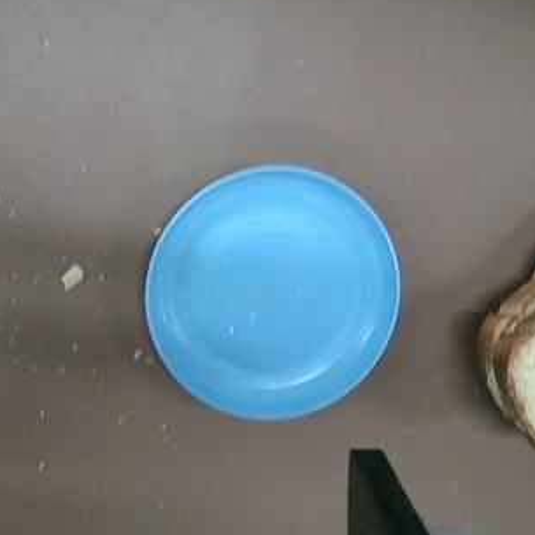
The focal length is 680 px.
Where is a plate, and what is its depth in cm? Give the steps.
Location: (274, 279)
Edge pixels: (146, 292), (399, 292)
Apparent size = 399 − 146 = 253 px
Real size ≈ 19.8 cm
Depth = focal length × real size / apparent size = 680 × 19.8 / 253 = 53.2 cm
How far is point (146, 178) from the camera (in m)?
0.526
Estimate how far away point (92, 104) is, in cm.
51.7
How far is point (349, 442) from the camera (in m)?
0.565
